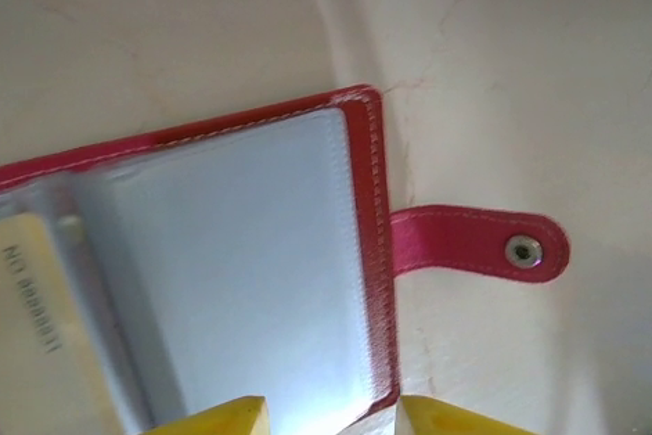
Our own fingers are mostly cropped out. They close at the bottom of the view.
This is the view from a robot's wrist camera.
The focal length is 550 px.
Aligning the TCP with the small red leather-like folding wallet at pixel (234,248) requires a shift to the left.
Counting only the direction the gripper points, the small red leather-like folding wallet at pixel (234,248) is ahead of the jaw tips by 0.041 metres.
